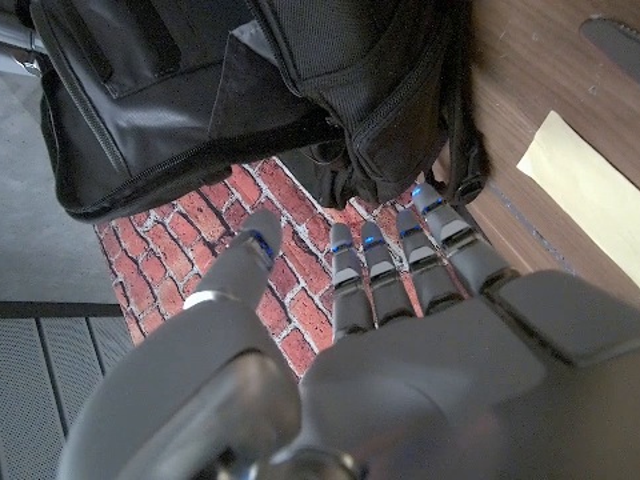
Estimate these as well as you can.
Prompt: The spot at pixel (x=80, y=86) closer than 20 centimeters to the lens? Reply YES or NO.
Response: NO

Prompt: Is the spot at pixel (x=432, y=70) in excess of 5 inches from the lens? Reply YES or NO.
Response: YES

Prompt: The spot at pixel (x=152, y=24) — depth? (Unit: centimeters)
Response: approx. 23.7 centimeters

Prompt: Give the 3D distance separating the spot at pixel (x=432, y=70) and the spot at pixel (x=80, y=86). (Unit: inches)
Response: approx. 9.8 inches

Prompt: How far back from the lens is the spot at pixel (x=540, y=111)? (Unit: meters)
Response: approx. 0.198 meters

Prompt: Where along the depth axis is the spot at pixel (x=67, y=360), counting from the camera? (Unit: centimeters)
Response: approx. 147.1 centimeters

